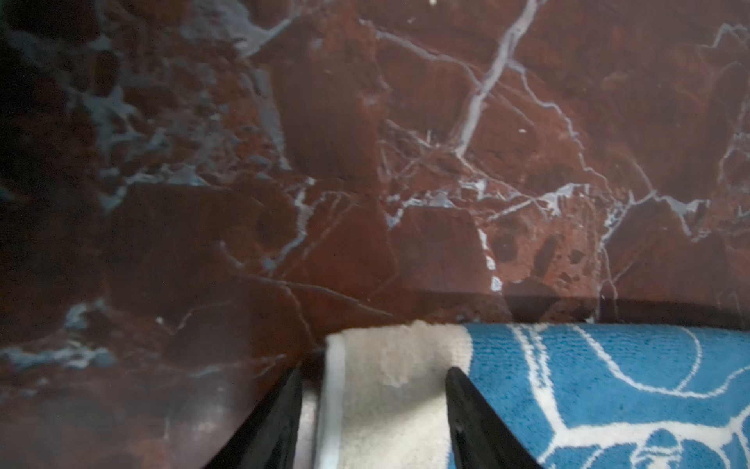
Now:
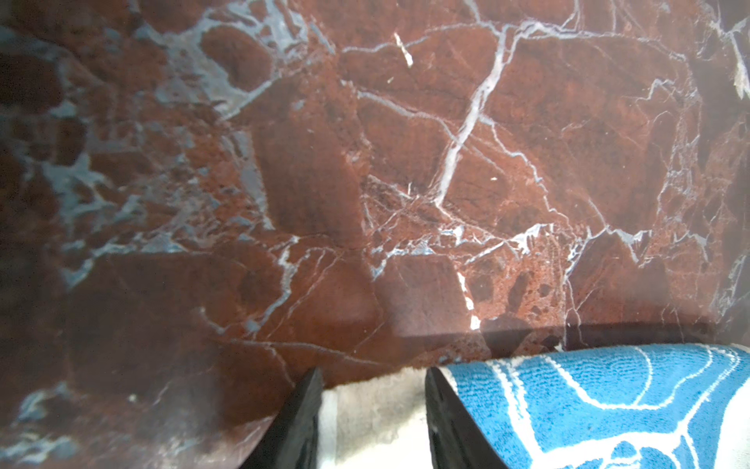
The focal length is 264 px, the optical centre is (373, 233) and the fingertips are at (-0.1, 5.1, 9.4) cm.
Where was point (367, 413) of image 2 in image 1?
[375, 354]
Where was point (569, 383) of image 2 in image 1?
[599, 355]
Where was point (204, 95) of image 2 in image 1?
[225, 32]
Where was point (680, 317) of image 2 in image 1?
[741, 303]
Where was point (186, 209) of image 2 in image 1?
[208, 144]
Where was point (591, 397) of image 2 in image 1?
[624, 373]
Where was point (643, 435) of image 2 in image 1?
[686, 426]
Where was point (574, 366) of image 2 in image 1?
[606, 338]
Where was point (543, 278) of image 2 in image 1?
[575, 244]
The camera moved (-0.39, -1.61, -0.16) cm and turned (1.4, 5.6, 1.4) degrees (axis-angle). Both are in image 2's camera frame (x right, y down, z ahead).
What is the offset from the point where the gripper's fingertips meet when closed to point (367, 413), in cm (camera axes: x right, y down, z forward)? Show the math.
Same point in image 1: (375, 354)
Lens distortion: small, but non-square pixels can throw off triangulation
Estimated depth ≈ 10.1 cm
Right of the camera ≈ -0.2 cm
Down from the camera ≈ 6.4 cm
Offset = (right, down, depth) - fingertips = (-0.2, 6.4, 10.1) - (-0.1, 5.1, 9.4) = (-0.1, 1.3, 0.7) cm
If I closed now, would that point be between the fingertips? maybe
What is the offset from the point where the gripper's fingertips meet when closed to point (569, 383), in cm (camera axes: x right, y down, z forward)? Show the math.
Same point in image 1: (599, 355)
Lens distortion: small
With the camera's turn undone = (599, 355) rotated by (-1.4, -5.6, -1.4) degrees = (562, 349)
Parallax in y = 349 - 383 = -34 px
Pixels from centre = 349 - 233 = 116 px
Depth = (focal length × move down - pixels from centre × move ahead) / parallax = (264 × (-1.61) - 116 × (-0.16)) / (-34) = (-425.04 - (-18.56)) / (-34) = -406.48 / (-34) = 12.0 cm
Right of the camera ≈ 9.0 cm
Down from the camera ≈ 6.5 cm
Offset = (right, down, depth) - fingertips = (9.0, 6.5, 12.0) - (-0.1, 5.1, 9.4) = (9.1, 1.4, 2.6) cm
If I closed now, would that point be between the fingertips? no
